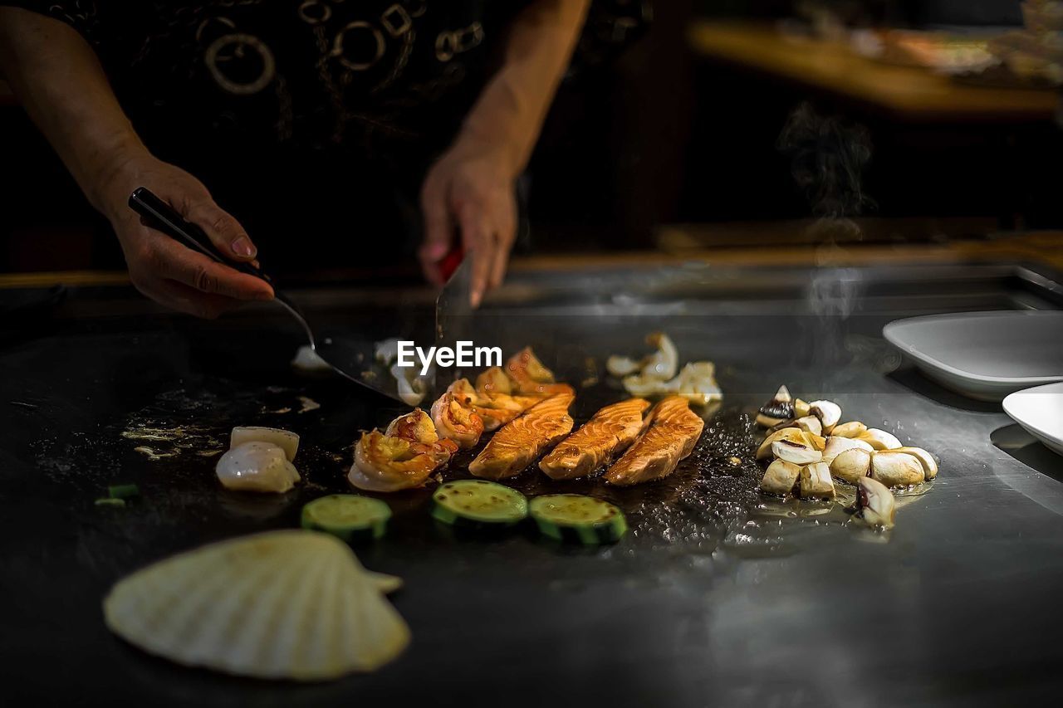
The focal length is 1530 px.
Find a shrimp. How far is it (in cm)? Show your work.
Position in the image: (399, 454)
Endpoints: (348, 477), (452, 440)
Size in the image = √((452 - 348)² + (477 - 440)²) = 110 px
Physical size ≈ 5.3 cm
Distance = focal length · physical size / size in the image = 1530 · 5.3 / 110 = 73.7 cm
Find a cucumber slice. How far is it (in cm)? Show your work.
Position in the image: (577, 519)
Endpoints: (530, 510), (626, 527)
Size in the image = √((626 - 530)² + (527 - 510)²) = 97 px
Physical size ≈ 4.5 cm
Distance = focal length · physical size / size in the image = 1530 · 4.5 / 97 = 71.0 cm
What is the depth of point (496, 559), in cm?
67.9
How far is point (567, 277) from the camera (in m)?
0.991
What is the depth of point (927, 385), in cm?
86.3
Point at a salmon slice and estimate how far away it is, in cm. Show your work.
Position in the image: (596, 440)
Endpoints: (546, 476), (649, 403)
Size in the image = √((649 - 546)² + (476 - 403)²) = 126 px
Physical size ≈ 6.3 cm
Distance = focal length · physical size / size in the image = 1530 · 6.3 / 126 = 76.5 cm
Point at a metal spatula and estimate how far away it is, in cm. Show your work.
Position in the image: (325, 347)
Endpoints: (133, 193), (401, 400)
Size in the image = √((401 - 133)² + (400 - 193)²) = 339 px
Physical size ≈ 18.5 cm
Distance = focal length · physical size / size in the image = 1530 · 18.5 / 339 = 83.5 cm
